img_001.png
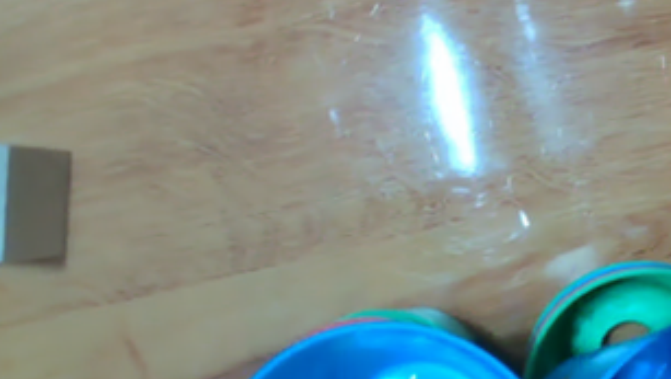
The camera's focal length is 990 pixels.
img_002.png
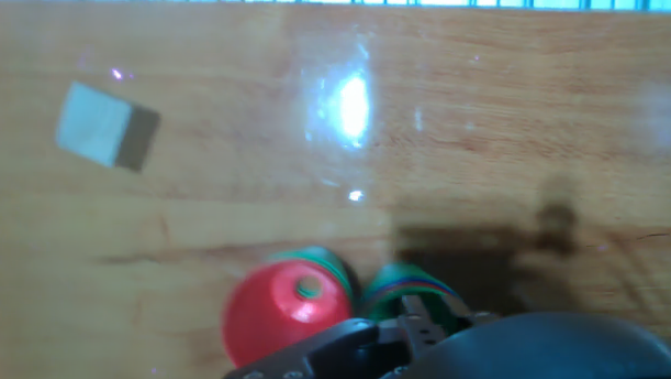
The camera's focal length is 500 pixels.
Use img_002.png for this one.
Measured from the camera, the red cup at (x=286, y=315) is 14.9 inches away.
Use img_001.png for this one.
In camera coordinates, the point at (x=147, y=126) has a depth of 17.8 inches.
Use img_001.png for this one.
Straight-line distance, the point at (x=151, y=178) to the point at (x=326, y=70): 3.7 inches.
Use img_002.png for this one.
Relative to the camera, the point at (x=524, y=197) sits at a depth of 15.8 inches.
